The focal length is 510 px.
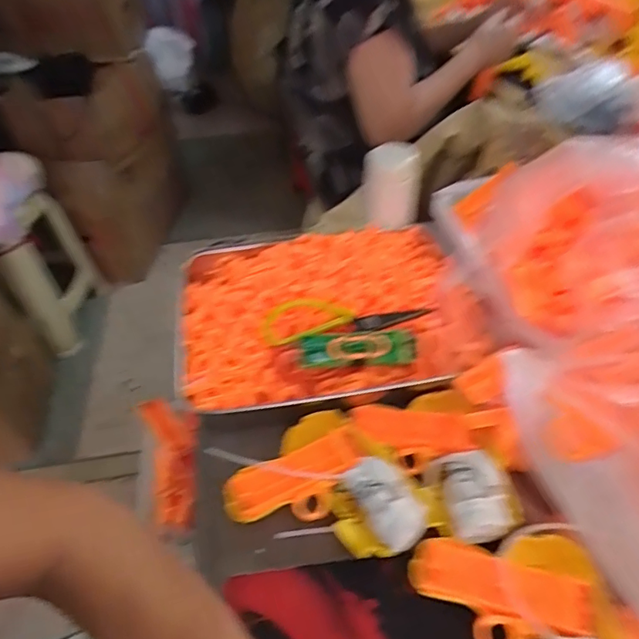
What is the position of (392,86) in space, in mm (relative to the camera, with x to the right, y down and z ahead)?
(134, -429, 939)

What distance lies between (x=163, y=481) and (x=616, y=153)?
0.627 m

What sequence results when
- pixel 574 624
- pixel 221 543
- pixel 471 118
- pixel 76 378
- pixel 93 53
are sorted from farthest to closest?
pixel 93 53 → pixel 76 378 → pixel 471 118 → pixel 221 543 → pixel 574 624

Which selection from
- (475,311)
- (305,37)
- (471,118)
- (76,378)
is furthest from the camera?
(76,378)

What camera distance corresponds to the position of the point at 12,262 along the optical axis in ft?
4.467

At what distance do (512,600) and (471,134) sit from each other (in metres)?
0.736

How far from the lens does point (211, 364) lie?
493 millimetres

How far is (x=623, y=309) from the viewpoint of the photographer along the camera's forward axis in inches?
16.69

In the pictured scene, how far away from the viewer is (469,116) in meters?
0.887

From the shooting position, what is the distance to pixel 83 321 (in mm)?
1601

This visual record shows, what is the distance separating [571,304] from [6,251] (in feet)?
4.503

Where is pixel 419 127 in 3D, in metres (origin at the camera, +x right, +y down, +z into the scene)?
(0.197, -0.378, 1.008)

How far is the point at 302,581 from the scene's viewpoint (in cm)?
39.3

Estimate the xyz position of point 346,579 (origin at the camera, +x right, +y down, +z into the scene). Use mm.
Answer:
(20, 200, 393)

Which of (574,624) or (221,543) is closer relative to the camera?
(574,624)

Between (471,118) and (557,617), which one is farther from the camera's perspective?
(471,118)

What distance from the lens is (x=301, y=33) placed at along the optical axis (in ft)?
3.142

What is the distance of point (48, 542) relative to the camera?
264 millimetres

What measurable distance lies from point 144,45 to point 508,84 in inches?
69.02

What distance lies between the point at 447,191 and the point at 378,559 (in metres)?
0.419

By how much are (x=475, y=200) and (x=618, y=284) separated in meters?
0.198

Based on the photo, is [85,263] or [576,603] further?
[85,263]

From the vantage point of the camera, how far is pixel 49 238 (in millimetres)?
1620
